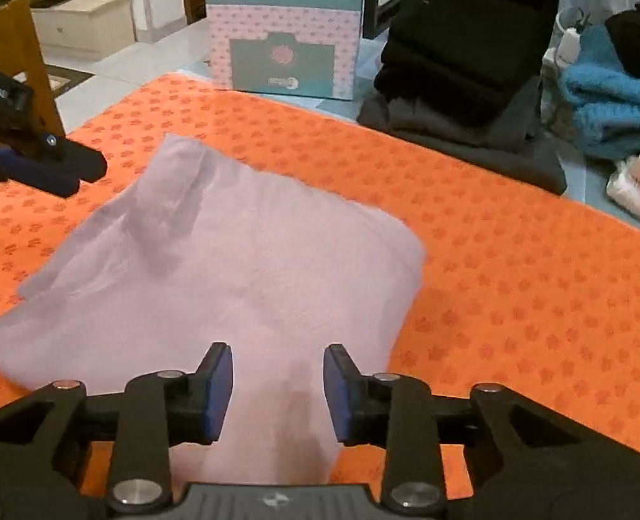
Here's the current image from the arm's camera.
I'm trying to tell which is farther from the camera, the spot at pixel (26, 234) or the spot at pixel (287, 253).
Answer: spot at pixel (26, 234)
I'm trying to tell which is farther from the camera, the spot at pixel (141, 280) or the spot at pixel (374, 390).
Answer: spot at pixel (141, 280)
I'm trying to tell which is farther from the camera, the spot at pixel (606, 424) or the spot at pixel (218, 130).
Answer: spot at pixel (218, 130)
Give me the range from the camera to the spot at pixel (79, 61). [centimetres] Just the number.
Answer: 232
